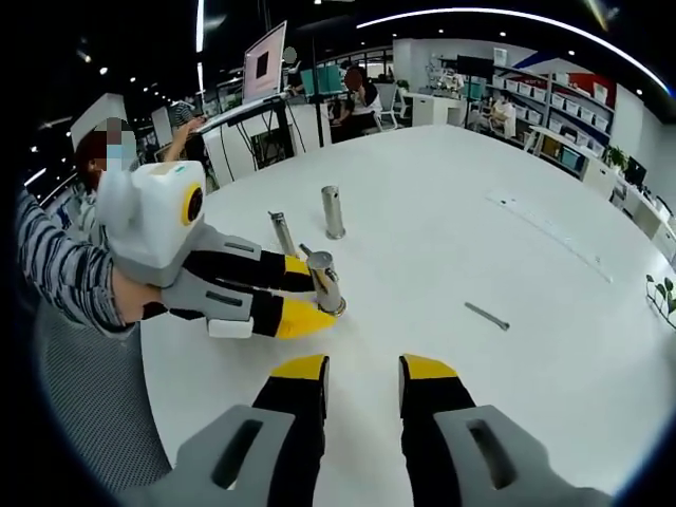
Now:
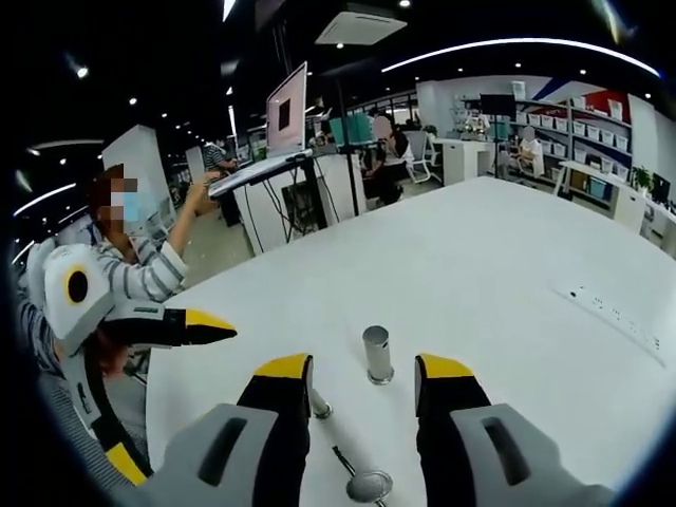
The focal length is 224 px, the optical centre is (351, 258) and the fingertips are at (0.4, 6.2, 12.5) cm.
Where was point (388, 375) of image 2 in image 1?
[340, 232]
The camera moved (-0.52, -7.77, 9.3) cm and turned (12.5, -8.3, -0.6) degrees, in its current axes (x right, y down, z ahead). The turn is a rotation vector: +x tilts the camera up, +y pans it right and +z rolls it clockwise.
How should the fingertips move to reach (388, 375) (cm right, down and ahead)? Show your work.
Same point in image 1: (340, 232)
Lens distortion: too large to triangulate
Depth ≈ 17.8 cm
Right of the camera ≈ 3.2 cm
Down from the camera ≈ 10.4 cm
From the fingertips = (right, down, depth) - fingertips = (3.2, 10.4, 17.8) - (0.4, 6.2, 12.5) = (2.8, 4.2, 5.3) cm
Between the fingers? no
